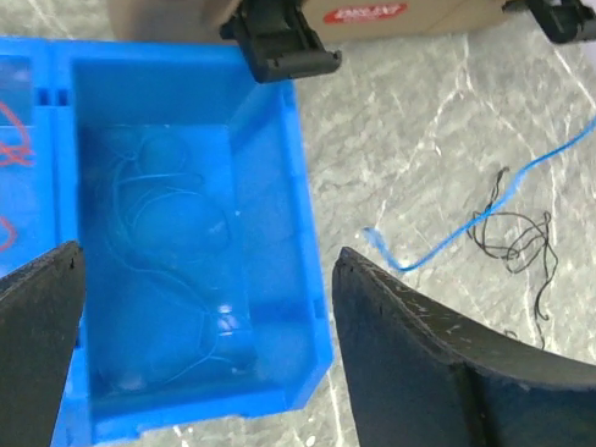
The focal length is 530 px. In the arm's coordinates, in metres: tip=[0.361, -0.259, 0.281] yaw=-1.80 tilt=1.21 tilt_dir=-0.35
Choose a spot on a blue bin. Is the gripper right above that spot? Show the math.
Blue bin: pixel (307, 263)
Going straight down, the gripper lands at: (116, 318)
Offset right in the image ~ 0.102 m
Offset up in the image ~ 0.029 m
Image right, in the arm's axes = (cos(yaw), sin(yaw)) = (cos(-1.80), sin(-1.80)) = (-0.227, -0.974)
Image up, in the arm's axes = (-sin(yaw), cos(yaw)) = (0.974, -0.227)
Move = offset right * image right + offset up * image up = 0.102 * (-0.227, -0.974) + 0.029 * (0.974, -0.227) = (0.005, -0.106) m
Target = tip + move = (0.361, -0.259) + (0.005, -0.106) = (0.366, -0.365) m
Distance to move = sqrt(0.005**2 + (-0.106)**2) = 0.106 m
Lined up (within 0.02 m)? 0.106 >= 0.02, so no
